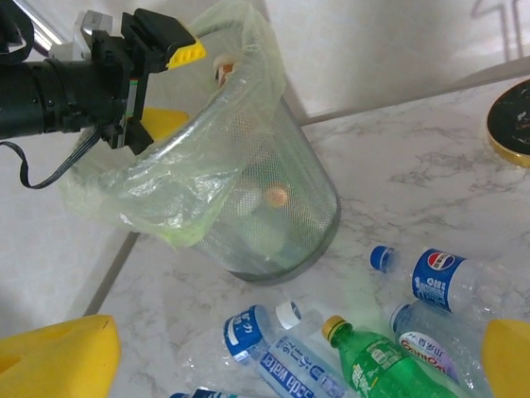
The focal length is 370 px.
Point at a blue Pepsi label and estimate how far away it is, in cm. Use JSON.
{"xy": [435, 267], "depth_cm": 37.6}
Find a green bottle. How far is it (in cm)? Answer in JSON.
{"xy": [385, 375], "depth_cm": 33.6}
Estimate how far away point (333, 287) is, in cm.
49.1
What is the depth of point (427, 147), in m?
0.558
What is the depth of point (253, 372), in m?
0.468
